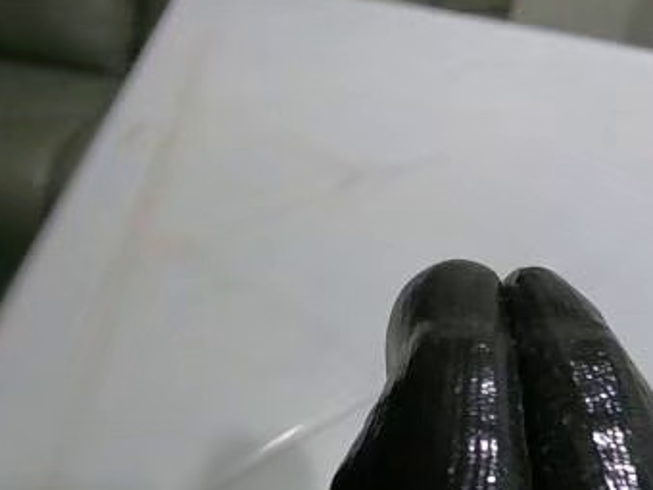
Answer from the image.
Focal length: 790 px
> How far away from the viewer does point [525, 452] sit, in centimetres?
6.5 centimetres.
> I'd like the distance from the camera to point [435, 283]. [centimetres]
9.0 centimetres.
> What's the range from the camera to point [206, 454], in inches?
8.5 inches.
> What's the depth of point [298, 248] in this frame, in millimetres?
315 millimetres.
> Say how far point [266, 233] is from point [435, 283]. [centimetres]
23.4 centimetres.
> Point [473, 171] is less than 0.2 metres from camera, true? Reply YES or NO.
NO.
